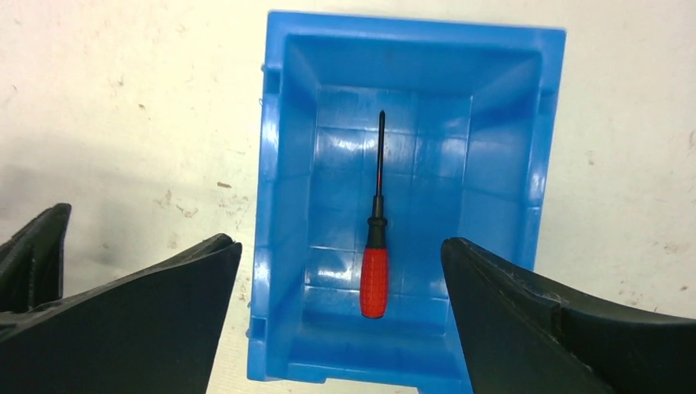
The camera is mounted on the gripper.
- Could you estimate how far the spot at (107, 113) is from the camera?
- about 306 mm
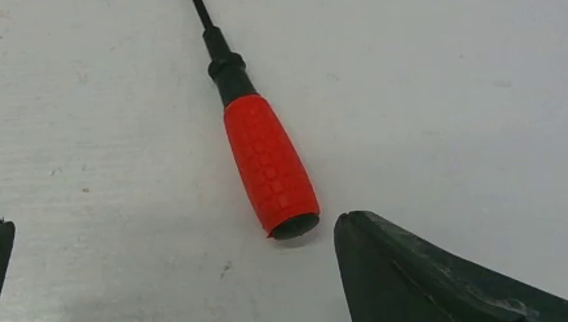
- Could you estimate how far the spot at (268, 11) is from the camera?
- about 269 mm
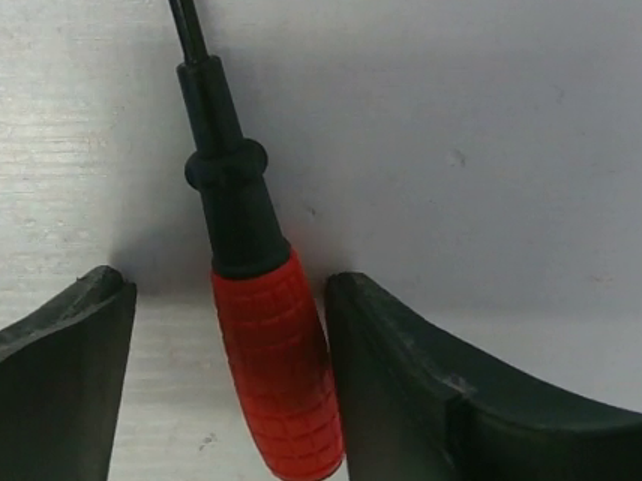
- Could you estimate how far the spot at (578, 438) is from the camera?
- about 45 mm
